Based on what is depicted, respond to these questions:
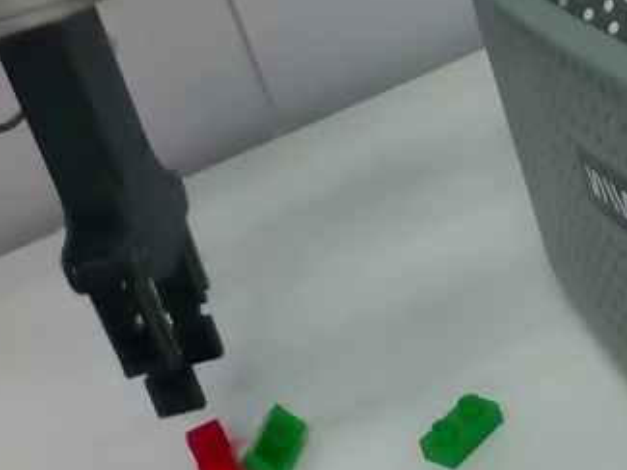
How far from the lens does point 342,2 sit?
0.799 m

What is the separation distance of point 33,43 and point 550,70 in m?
0.166

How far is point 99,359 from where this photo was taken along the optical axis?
60.9cm

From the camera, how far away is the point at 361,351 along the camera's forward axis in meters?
0.527

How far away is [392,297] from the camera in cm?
55.9

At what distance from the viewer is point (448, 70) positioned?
31.29 inches

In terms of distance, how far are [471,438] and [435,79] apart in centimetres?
39.7

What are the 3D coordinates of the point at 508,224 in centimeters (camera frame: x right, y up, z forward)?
(9.7, 0.6, 58.1)

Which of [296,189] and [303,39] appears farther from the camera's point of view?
[303,39]

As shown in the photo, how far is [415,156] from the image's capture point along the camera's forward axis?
2.265 ft

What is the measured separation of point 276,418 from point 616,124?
0.213 metres

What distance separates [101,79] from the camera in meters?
0.412

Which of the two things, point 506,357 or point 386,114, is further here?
point 386,114

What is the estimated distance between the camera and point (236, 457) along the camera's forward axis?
1.600 ft

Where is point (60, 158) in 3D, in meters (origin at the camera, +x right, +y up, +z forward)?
(-0.086, 0.026, 0.414)

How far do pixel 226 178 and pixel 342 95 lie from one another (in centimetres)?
11.4

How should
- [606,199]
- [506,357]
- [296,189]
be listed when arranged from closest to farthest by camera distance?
[606,199] < [506,357] < [296,189]
